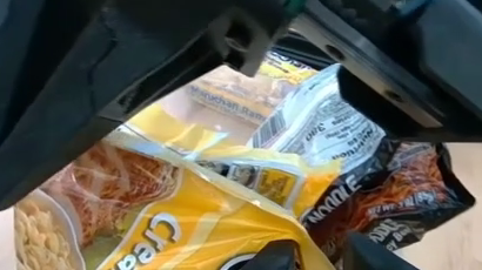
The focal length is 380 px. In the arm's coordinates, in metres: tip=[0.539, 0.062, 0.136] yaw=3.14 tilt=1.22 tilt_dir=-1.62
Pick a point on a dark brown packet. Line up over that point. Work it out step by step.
Dark brown packet: pixel (401, 195)
Spot straight below the gripper: below the image
Error right in the image ~ 0.040 m
Error up in the image ~ 0.047 m
Image right, in the arm's axes = (cos(yaw), sin(yaw)) = (cos(3.14), sin(3.14)) = (-1.000, 0.002)
Image up, in the arm's axes = (-sin(yaw), cos(yaw)) = (-0.002, -1.000)
Move = error right * image right + error up * image up = 0.040 * (-1.000, 0.002) + 0.047 * (-0.002, -1.000) = (-0.040, -0.047) m
Target = tip + move = (0.539, 0.062) + (-0.040, -0.047) = (0.499, 0.015) m
Length of the move = sqrt((-0.040)**2 + (-0.047)**2) = 0.062 m
Lined up before the move (within 0.02 m)? 0.062 >= 0.02, so no
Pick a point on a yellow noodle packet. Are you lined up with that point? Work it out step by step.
Yellow noodle packet: pixel (144, 242)
Spot straight below the gripper: below the image
Error right in the image ~ -0.051 m
Error up in the image ~ 0.001 m
Image right, in the arm's axes = (cos(yaw), sin(yaw)) = (cos(3.14), sin(3.14)) = (-1.000, 0.002)
Image up, in the arm's axes = (-sin(yaw), cos(yaw)) = (-0.002, -1.000)
Move = error right * image right + error up * image up = -0.051 * (-1.000, 0.002) + 0.001 * (-0.002, -1.000) = (0.051, -0.001) m
Target = tip + move = (0.539, 0.062) + (0.051, -0.001) = (0.590, 0.061) m
Length of the move = sqrt(0.051**2 + (-0.001)**2) = 0.051 m
Lined up (within 0.02 m)? 0.051 >= 0.02, so no
